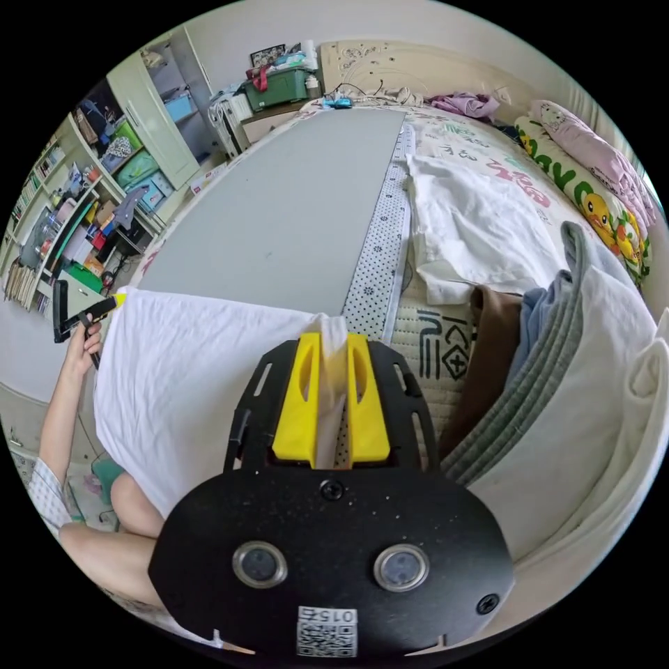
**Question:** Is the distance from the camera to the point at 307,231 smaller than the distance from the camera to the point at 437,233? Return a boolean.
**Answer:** False

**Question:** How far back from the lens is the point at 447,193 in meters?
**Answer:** 0.232m

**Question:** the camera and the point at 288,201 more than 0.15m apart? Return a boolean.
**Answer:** True

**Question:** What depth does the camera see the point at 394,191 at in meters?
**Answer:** 0.249m

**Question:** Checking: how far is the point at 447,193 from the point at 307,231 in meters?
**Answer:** 0.234m

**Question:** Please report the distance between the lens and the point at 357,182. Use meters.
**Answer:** 0.267m

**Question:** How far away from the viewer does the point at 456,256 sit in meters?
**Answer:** 0.189m

